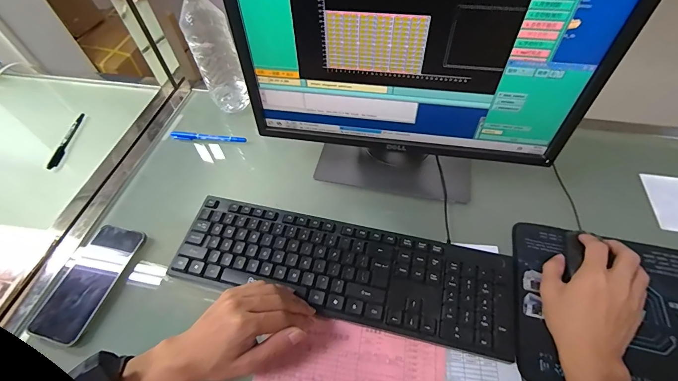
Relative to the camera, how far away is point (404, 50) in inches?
14.11

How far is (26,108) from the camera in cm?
80.5

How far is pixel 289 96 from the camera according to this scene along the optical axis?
433mm

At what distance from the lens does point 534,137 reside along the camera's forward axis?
1.345ft

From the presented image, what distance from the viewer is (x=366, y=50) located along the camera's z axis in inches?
14.41

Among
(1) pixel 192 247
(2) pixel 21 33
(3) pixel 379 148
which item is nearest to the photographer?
(1) pixel 192 247

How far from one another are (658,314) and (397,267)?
31.0 cm

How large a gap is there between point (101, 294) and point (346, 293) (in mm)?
322

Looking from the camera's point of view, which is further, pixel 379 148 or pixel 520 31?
pixel 379 148

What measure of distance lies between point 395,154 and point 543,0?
0.298 m

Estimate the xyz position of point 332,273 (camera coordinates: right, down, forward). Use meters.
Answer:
(-0.008, 0.105, 0.418)

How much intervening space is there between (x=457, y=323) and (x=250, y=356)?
230mm

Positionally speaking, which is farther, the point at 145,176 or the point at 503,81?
the point at 145,176

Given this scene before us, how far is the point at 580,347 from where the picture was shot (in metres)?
0.338

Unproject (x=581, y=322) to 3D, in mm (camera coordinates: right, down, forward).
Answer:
(253, 137, 344)

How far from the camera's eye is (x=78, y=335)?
0.404m

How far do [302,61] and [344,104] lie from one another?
74 millimetres

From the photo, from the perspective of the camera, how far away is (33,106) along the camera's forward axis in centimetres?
79.6

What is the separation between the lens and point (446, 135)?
0.433 meters

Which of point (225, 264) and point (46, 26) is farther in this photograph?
point (46, 26)

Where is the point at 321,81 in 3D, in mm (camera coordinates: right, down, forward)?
(-22, -134, 407)

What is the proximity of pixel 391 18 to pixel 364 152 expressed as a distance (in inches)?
9.29

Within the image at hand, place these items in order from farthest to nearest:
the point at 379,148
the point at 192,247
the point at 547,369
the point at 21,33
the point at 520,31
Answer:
the point at 21,33
the point at 379,148
the point at 192,247
the point at 547,369
the point at 520,31
